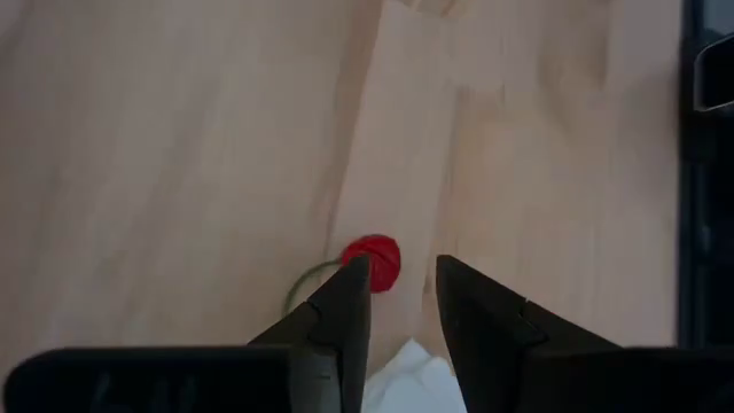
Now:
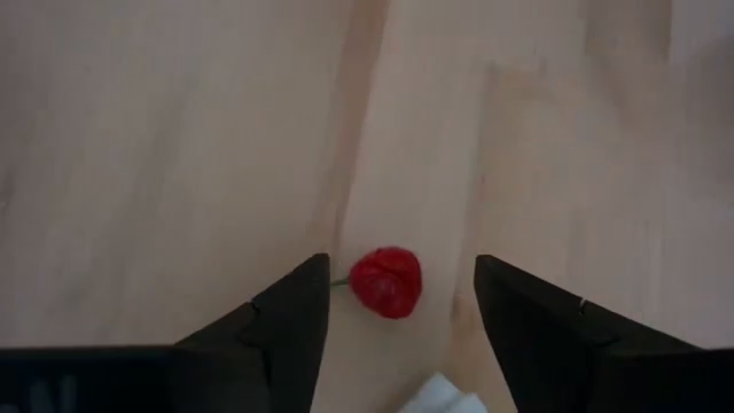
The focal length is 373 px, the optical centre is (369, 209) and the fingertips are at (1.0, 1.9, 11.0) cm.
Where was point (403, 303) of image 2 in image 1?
[384, 280]
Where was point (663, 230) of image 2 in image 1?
[597, 227]
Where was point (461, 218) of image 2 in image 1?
[433, 213]
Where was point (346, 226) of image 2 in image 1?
[339, 217]
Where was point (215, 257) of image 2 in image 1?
[227, 244]
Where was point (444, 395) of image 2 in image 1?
[416, 356]
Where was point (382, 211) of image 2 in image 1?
[369, 206]
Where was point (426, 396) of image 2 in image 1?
[401, 358]
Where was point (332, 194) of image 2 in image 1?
[327, 191]
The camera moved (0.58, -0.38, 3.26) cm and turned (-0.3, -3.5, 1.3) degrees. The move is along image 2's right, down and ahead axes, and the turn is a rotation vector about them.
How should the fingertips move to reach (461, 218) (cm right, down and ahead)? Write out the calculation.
In image 1: (433, 213)
Lens distortion: small
Corrected for the turn = (433, 213) rotated by (0.3, 3.5, -1.3) degrees = (457, 209)
Shift in y = 209 - 218 = -9 px, too small to triangulate
Depth: about 15.7 cm
Right of the camera = (x - centre x) * depth / focal length = (461 - 369) * 15.7 / 373 = 3.9 cm
Down from the camera = (y - centre y) * depth / focal length = (218 - 209) * 15.7 / 373 = 0.4 cm
Offset = (right, down, depth) - fingertips = (3.9, 0.4, 15.7) - (1.0, 1.9, 11.0) = (2.9, -1.5, 4.7) cm
Between the fingers? no
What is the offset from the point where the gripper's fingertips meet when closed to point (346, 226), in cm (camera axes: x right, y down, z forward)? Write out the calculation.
In image 1: (339, 217)
Lens distortion: small
Corrected for the turn = (339, 217) rotated by (0.3, 3.5, -1.3) degrees = (362, 215)
Shift in x = 362 - 346 = 16 px
Pixels from centre = 362 - 369 = -7 px
Depth = (focal length * move right - pixels from centre * move ahead) / shift = (373 * 0.58 - (-7) * 3.26) / 16 = (216.34 - (-22.82)) / 16 = 239.16 / 16 = 14.9 cm
Right of the camera = (x - centre x) * depth / focal length = (346 - 369) * 14.9 / 373 = -0.9 cm
Down from the camera = (y - centre y) * depth / focal length = (226 - 209) * 14.9 / 373 = 0.7 cm
Offset = (right, down, depth) - fingertips = (-0.9, 0.7, 14.9) - (1.0, 1.9, 11.0) = (-1.9, -1.2, 3.9) cm
Between the fingers? no
